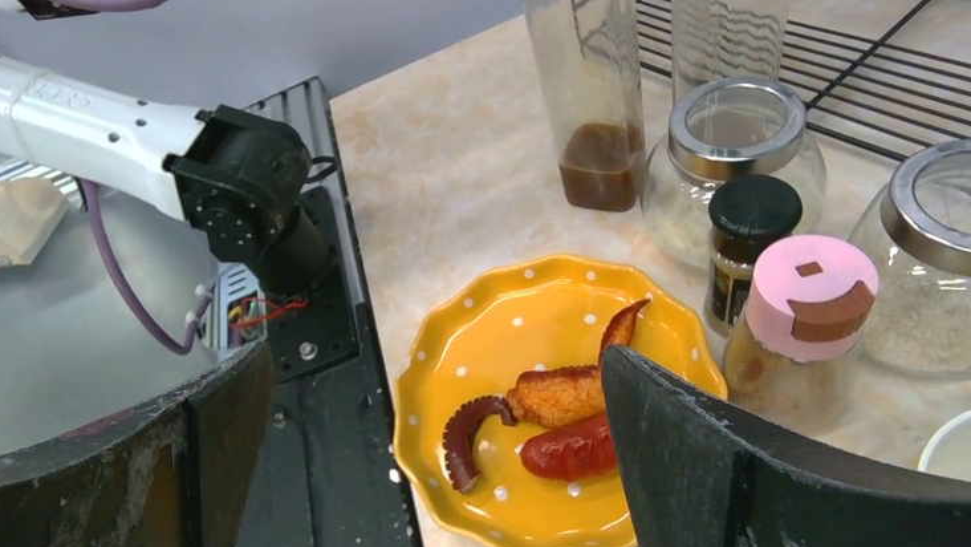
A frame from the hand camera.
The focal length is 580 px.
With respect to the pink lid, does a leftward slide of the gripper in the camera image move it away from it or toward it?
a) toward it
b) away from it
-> b
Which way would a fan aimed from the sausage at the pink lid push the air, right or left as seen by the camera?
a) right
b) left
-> a
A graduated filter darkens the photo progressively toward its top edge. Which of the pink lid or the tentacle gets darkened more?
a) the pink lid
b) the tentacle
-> a
